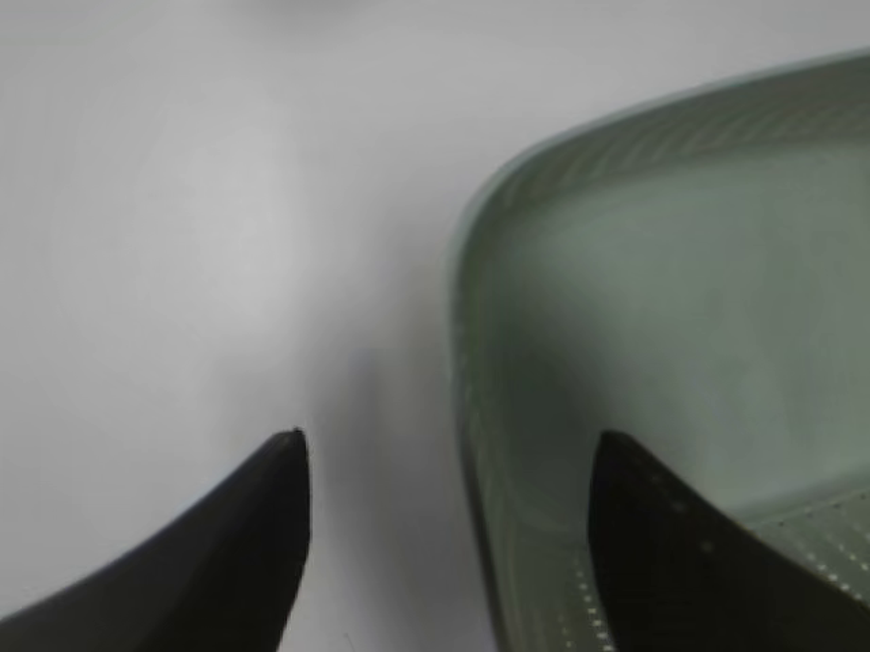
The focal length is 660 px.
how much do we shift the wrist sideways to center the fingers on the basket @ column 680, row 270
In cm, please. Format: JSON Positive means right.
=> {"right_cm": 7.9}
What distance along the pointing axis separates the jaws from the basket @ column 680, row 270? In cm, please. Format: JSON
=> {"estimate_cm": 11.6}
